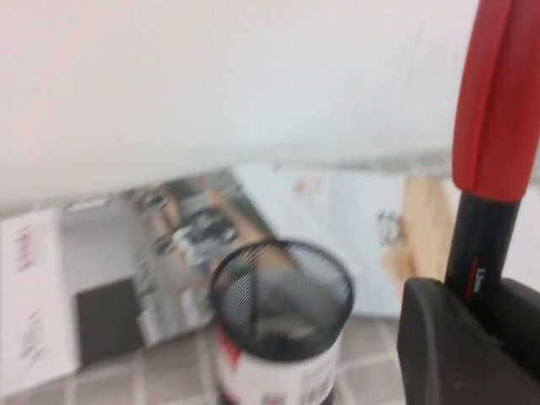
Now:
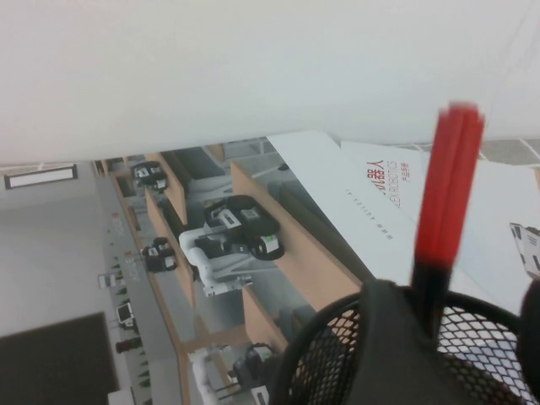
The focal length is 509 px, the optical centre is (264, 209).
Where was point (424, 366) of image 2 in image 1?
on the gripper
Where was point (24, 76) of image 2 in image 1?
[72, 142]
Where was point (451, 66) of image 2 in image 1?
[348, 112]
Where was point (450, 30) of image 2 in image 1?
[342, 91]
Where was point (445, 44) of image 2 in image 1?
[340, 99]
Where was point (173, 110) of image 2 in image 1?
[166, 155]
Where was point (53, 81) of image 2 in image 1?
[90, 144]
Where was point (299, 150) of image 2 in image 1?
[251, 175]
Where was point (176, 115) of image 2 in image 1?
[169, 158]
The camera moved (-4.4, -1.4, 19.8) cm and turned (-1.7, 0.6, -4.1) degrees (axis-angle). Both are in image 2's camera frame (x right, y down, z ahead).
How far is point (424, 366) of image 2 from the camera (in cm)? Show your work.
Same point in image 1: it moves with the camera, so can't triangulate
Estimated depth ≈ 7.4 cm
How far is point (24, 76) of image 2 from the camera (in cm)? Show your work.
Same point in image 1: (72, 142)
Lens distortion: small
With the camera's turn undone = (72, 142) rotated by (1.7, -0.6, 4.1) degrees = (71, 112)
Parallax in x = 71 - 24 = 47 px
Pixels from centre = 71 - 264 = -193 px
Depth = (focal length · move right - pixels from centre · move ahead) / parallax = (509 · (-4.4) - (-193) · 19.8) / 47 = (-2239.6 - (-3821.4)) / 47 = 1581.8 / 47 = 33.7 cm
